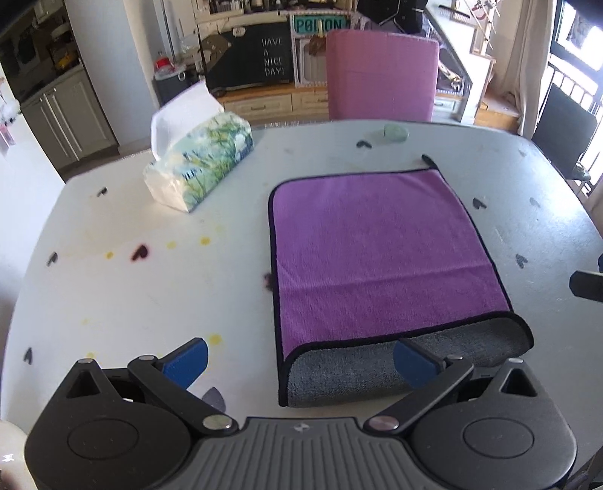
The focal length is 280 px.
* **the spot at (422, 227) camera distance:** 35 cm.
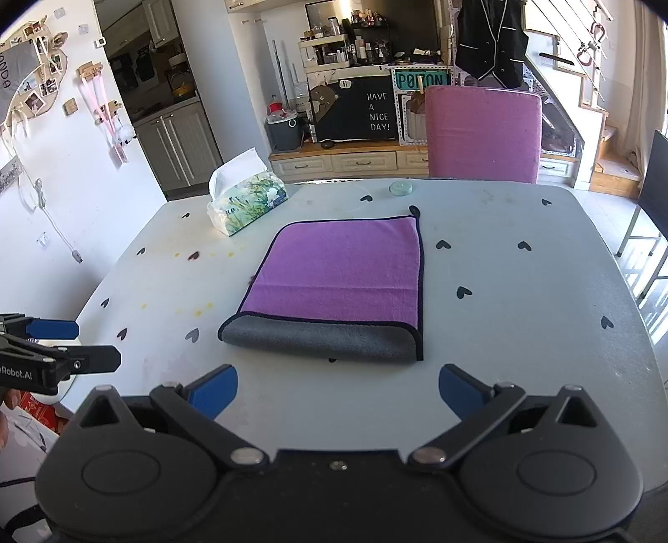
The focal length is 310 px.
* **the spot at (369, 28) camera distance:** 155 cm.
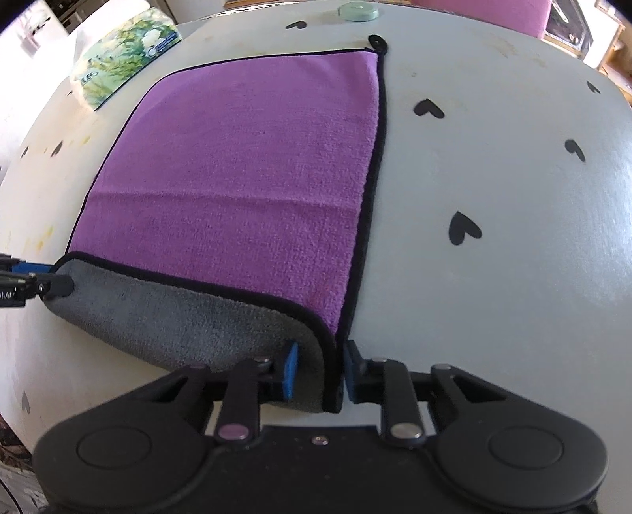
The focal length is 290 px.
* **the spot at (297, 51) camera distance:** 25 cm.
